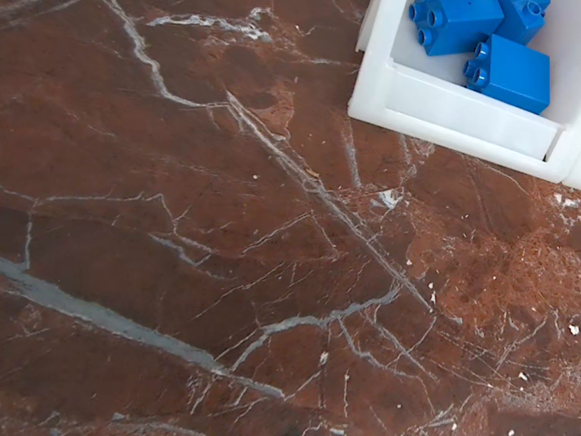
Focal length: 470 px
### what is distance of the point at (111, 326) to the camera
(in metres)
About 0.215 metres

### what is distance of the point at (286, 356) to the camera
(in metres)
About 0.217 metres

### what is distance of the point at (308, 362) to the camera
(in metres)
About 0.217 metres

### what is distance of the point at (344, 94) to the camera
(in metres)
About 0.256 metres

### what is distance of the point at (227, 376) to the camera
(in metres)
About 0.213 metres

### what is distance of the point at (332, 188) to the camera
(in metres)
About 0.240 metres

